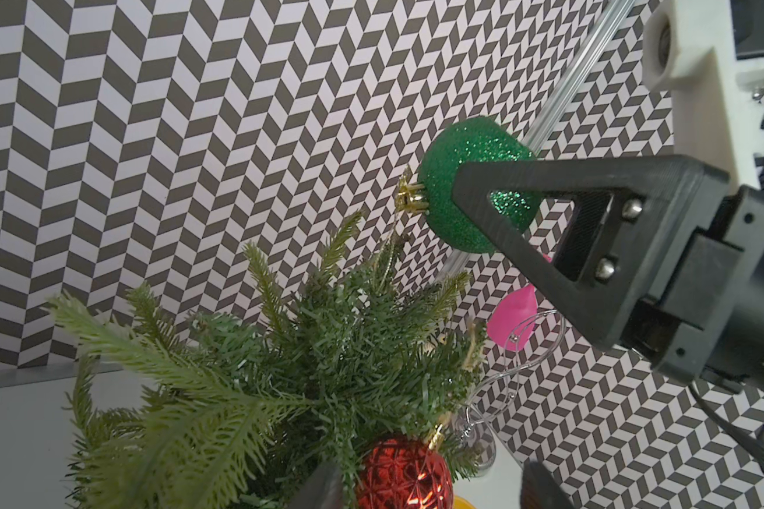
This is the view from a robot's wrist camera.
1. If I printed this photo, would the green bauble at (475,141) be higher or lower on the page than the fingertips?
higher
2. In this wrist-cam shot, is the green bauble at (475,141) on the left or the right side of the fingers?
right
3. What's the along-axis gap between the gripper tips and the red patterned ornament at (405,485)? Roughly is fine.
about 5 centimetres
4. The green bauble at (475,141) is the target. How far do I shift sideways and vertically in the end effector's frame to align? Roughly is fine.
3 centimetres right, 5 centimetres up
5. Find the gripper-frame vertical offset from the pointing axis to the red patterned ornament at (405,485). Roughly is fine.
8 centimetres down
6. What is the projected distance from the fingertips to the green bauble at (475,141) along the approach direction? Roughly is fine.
about 10 centimetres
